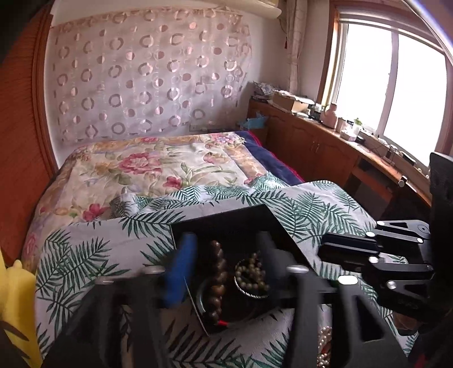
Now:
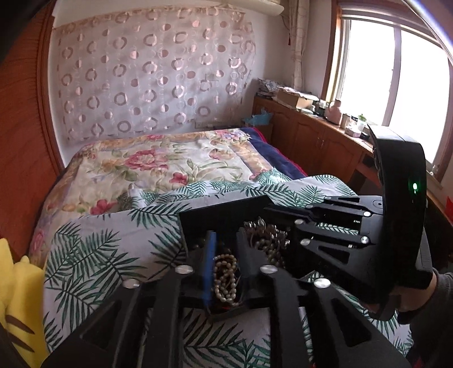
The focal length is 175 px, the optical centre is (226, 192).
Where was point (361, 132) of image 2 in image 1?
[357, 136]
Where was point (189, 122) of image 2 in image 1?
[183, 125]
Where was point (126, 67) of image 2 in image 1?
[121, 68]
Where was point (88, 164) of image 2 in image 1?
[81, 166]
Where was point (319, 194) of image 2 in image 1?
[317, 201]
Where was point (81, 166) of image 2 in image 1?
[74, 169]
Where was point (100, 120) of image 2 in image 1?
[94, 121]
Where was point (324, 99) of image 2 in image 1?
[320, 103]
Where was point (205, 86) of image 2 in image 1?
[200, 89]
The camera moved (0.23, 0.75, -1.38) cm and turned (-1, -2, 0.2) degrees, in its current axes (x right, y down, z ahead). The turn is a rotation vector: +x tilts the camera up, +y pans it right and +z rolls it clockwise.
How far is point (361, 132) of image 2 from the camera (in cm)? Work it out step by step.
Same point in image 1: (357, 136)
Lens distortion: too large to triangulate
Depth by eye ≈ 111.5 cm
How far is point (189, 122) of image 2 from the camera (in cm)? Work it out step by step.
Same point in image 1: (183, 125)
Lens distortion: too large to triangulate
Depth by eye ≈ 189.7 cm
